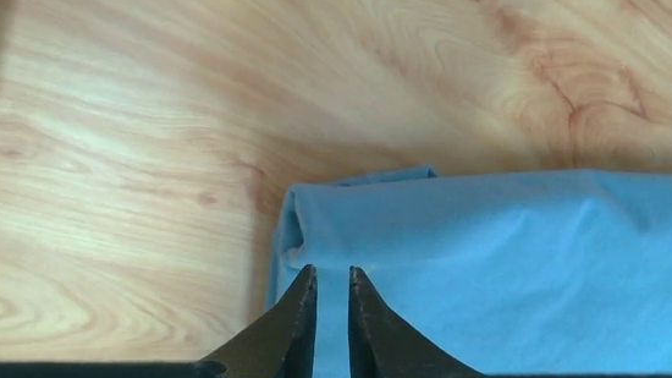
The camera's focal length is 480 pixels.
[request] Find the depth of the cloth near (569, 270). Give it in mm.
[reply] 233 millimeters
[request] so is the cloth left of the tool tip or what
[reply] no
